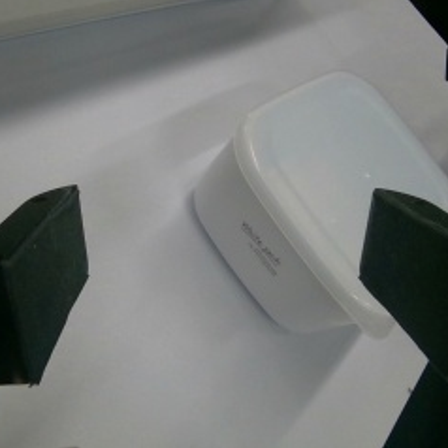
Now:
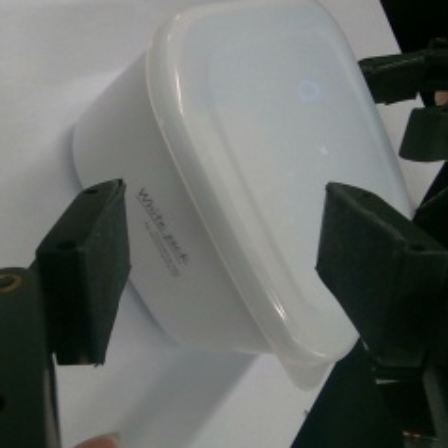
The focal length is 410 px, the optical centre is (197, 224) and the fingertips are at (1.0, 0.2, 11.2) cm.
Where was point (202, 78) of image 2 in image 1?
[272, 148]
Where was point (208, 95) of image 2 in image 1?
[277, 157]
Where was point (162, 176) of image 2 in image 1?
[254, 210]
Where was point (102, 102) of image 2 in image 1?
[211, 172]
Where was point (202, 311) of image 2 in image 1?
[297, 294]
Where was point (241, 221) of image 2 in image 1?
[311, 228]
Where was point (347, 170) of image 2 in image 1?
[395, 185]
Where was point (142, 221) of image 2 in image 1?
[246, 242]
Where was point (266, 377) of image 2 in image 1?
[369, 353]
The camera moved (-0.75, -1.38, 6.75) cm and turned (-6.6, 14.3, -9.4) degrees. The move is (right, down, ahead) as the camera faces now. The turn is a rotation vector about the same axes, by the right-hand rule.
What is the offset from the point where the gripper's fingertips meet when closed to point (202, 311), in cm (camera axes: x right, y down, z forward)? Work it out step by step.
Match in image 1: (297, 294)
Lens distortion: small
Without the rotation = (297, 294) rotated by (6.6, -14.3, 9.4) degrees = (184, 251)
Disparity in y = 251 - 311 = -60 px
Pixels from centre = 251 - 224 = 27 px
Depth = (focal length * move down - pixels from centre * move ahead) / disparity = (410 * (-1.38) - 27 * 6.75) / (-60) = (-565.8 - 182.25) / (-60) = -748.05 / (-60) = 12.5 cm
Right of the camera = (x - centre x) * depth / focal length = (202 - 197) * 12.5 / 410 = 0.2 cm
Down from the camera = (y - centre y) * depth / focal length = (311 - 224) * 12.5 / 410 = 2.7 cm
From the fingertips = (right, down, depth) - fingertips = (0.2, 2.7, 12.5) - (1.0, 0.2, 11.2) = (-0.8, 2.5, 1.3) cm
Would closing now pinch that exact spot? no
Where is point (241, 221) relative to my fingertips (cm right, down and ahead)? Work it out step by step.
Match in image 1: (311, 228)
Lens distortion: small
Without the rotation = (311, 228) rotated by (6.6, -14.3, 9.4) degrees = (208, 191)
Disparity in x = 208 - 241 = -33 px
Pixels from centre = 208 - 197 = 11 px
Depth = (focal length * move right - pixels from centre * move ahead) / disparity = (410 * (-0.75) - 11 * 6.75) / (-33) = (-307.5 - 74.25) / (-33) = -381.75 / (-33) = 11.6 cm
Right of the camera = (x - centre x) * depth / focal length = (241 - 197) * 11.6 / 410 = 1.2 cm
Down from the camera = (y - centre y) * depth / focal length = (221 - 224) * 11.6 / 410 = -0.1 cm
From the fingertips = (right, down, depth) - fingertips = (1.2, -0.1, 11.6) - (1.0, 0.2, 11.2) = (0.2, -0.3, 0.4) cm
Would closing now pinch that exact spot? maybe
